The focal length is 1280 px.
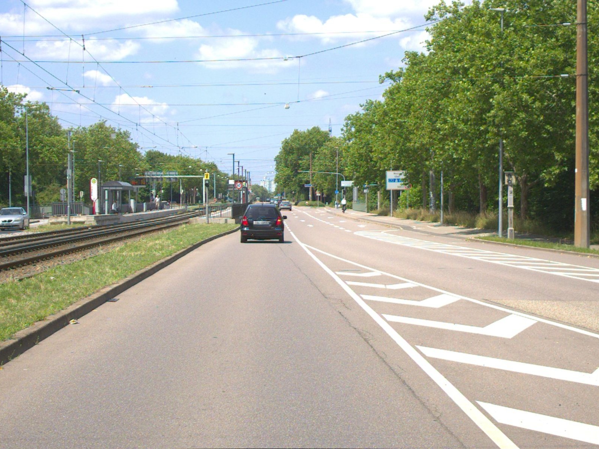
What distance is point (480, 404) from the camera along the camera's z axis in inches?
395

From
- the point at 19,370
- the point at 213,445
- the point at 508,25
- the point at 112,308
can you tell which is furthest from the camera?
the point at 508,25

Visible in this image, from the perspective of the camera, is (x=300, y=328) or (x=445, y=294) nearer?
(x=300, y=328)

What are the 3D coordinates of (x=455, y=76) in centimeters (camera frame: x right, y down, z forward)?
(813, -763, 6677)

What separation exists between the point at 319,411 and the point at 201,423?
3.30ft

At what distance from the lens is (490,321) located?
17475 mm

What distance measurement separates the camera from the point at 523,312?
18.8m

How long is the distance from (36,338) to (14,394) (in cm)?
296

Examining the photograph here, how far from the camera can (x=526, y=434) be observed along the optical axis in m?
8.77

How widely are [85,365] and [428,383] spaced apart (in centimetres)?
325

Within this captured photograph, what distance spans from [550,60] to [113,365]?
43.3 metres

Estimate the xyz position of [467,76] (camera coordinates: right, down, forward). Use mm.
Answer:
(8863, -7767, 67740)

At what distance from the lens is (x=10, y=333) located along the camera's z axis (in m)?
13.1

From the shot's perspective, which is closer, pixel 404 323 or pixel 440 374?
pixel 440 374

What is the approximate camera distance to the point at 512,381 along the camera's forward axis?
11401 mm

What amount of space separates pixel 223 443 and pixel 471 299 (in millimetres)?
13724

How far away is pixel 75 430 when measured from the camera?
8.61m

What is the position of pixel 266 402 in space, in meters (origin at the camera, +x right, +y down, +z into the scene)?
(-0.26, 1.37, 9.90)

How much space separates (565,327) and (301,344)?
167 inches

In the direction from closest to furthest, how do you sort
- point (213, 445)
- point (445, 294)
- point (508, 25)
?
point (213, 445), point (445, 294), point (508, 25)

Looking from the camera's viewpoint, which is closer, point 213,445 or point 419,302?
point 213,445

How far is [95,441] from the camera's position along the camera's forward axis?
833 centimetres

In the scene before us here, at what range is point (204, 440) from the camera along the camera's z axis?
27.5 ft
